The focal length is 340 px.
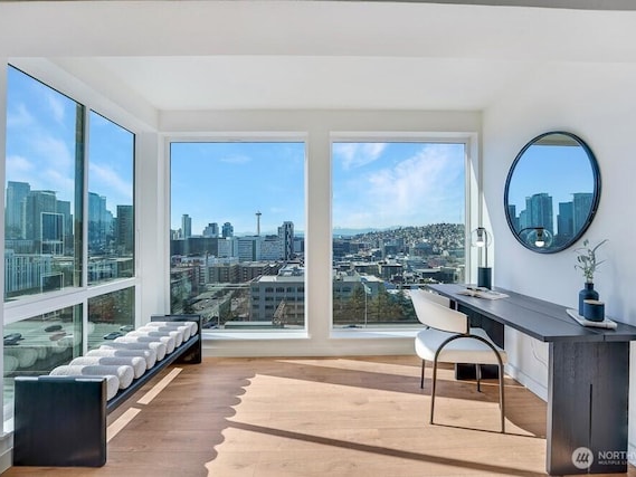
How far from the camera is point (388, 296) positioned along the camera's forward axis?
357cm

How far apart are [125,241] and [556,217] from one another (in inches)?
138

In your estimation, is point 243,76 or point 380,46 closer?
point 380,46

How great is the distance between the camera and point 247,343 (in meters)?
3.35

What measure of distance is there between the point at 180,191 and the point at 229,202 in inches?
20.2

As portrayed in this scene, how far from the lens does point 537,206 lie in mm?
2463

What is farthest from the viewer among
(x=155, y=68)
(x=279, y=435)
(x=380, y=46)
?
(x=155, y=68)

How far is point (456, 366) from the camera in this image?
2784 mm

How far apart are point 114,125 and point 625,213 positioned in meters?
3.73

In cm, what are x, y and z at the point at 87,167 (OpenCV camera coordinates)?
(-173, -54, 261)

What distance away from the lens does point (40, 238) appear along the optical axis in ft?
7.27

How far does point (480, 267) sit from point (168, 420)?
2.69 metres

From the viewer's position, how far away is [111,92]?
2622mm

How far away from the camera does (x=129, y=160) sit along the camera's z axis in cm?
327

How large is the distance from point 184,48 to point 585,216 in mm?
2396

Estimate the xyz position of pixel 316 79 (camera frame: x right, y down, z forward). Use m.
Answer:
(-0.01, -1.24, 2.69)

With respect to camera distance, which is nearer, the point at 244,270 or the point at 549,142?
the point at 549,142

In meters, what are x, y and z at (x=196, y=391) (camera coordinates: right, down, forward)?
(-0.92, 1.16, 2.62)

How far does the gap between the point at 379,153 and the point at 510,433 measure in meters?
2.60

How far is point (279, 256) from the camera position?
3.57 metres

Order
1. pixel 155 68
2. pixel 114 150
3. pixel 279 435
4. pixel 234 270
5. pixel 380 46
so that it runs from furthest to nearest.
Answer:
pixel 234 270, pixel 114 150, pixel 155 68, pixel 279 435, pixel 380 46

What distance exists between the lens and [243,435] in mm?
2047

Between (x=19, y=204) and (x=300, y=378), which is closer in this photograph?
(x=19, y=204)
